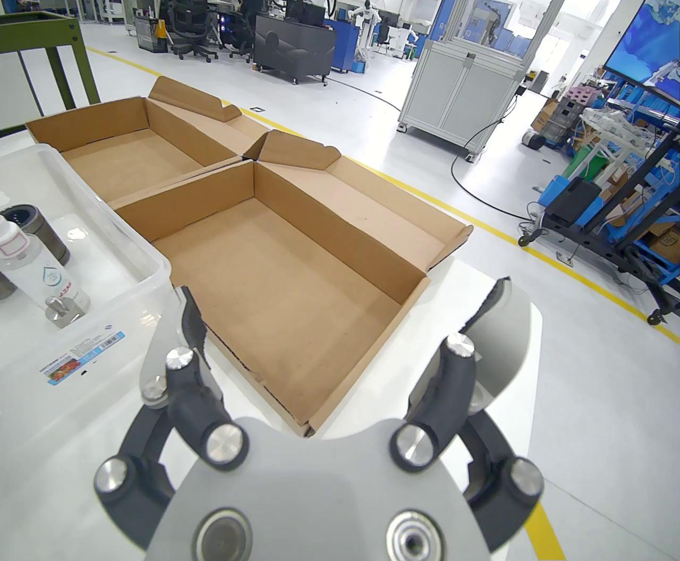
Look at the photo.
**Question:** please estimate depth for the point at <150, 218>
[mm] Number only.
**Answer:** 325

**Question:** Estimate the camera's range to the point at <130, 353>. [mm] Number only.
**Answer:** 239

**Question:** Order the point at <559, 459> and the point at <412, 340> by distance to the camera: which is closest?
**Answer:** point at <412, 340>

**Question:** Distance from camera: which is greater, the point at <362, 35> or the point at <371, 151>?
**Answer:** point at <362, 35>

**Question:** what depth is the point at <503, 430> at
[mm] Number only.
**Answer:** 271

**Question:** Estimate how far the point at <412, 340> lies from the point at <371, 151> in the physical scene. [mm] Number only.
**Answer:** 2267

